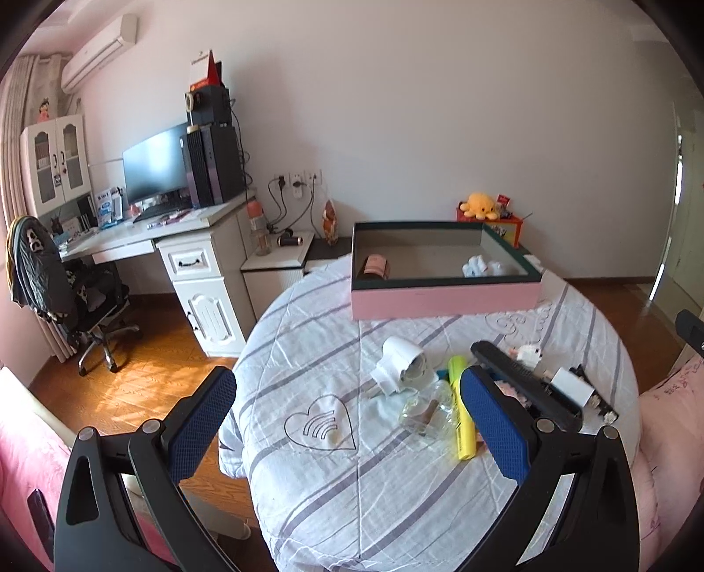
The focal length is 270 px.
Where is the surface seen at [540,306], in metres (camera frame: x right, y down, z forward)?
(0.305, 0.027, 0.344)

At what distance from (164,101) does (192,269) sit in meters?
1.147

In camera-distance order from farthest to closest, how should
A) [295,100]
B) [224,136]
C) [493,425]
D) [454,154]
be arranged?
[454,154], [295,100], [224,136], [493,425]

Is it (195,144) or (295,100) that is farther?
(295,100)

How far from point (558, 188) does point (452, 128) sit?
2.707 feet

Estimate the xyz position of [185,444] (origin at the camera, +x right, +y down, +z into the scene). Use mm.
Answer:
(-49, 47, 63)

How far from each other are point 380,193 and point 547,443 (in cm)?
143.5

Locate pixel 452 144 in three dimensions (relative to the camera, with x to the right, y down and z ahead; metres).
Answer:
(0.566, -0.764, 1.201)

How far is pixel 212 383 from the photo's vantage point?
0.286 feet

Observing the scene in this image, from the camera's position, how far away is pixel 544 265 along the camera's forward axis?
4.985ft

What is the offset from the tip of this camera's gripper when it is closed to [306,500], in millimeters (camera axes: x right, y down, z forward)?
(-31, 132, 35)

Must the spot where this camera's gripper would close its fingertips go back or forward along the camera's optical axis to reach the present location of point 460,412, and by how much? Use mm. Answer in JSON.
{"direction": "forward", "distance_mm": 73}

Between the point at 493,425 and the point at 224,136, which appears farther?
the point at 224,136

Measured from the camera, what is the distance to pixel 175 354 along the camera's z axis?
52.06 inches

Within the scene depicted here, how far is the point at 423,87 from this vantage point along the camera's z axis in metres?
1.052

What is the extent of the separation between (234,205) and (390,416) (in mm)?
1170

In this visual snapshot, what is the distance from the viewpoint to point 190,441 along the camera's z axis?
0.213 ft

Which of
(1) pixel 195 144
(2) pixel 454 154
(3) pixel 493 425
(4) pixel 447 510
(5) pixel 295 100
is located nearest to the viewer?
(3) pixel 493 425

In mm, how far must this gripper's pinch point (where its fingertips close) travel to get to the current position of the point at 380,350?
187

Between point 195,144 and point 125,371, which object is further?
point 125,371

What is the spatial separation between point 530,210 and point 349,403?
1.688 m

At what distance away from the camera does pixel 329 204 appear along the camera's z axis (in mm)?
1332

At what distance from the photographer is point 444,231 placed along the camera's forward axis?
0.529m

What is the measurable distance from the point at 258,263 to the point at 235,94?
3.112 feet

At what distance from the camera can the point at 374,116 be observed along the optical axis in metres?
1.156

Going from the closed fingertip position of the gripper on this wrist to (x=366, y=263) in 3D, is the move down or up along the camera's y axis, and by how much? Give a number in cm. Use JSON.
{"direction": "up", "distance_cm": 7.4}

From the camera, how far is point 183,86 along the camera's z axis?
1025 millimetres
